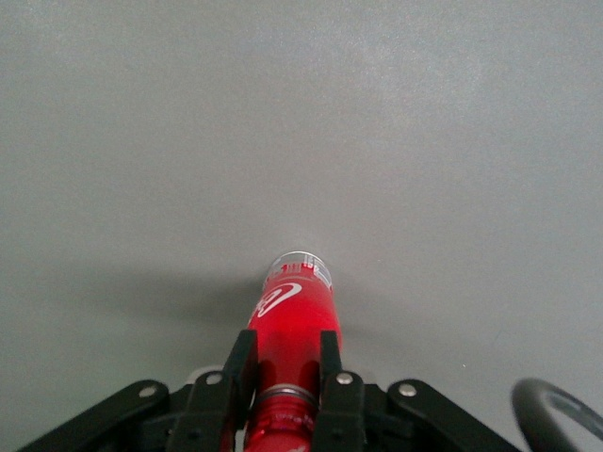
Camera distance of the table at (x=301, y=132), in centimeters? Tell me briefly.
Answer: Roughly 27.9 centimeters.
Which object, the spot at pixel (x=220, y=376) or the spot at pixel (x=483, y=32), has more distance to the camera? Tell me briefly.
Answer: It's the spot at pixel (x=483, y=32).
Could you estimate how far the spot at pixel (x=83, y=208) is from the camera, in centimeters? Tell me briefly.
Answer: About 28.4 centimeters.
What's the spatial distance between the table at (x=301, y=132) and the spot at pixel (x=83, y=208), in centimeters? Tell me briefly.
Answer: 18.2 centimeters
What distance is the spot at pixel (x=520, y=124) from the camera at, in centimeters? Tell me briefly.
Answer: That's 28.2 centimeters.
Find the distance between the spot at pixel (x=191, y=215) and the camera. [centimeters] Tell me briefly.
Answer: Its depth is about 28.7 centimeters.
